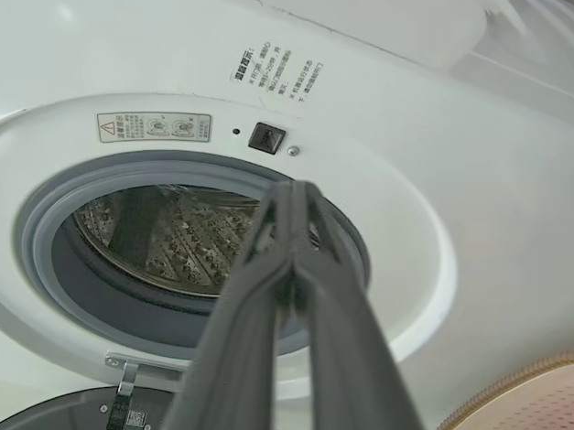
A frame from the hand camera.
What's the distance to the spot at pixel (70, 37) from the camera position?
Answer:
10 inches
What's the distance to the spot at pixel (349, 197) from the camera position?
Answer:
14 inches
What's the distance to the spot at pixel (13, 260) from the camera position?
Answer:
17 inches
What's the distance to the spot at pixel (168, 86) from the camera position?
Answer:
11 inches
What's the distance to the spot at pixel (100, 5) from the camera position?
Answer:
9 inches
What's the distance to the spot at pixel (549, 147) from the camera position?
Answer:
12 inches
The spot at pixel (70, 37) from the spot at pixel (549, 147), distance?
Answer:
12 inches
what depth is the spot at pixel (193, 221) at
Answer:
31 inches
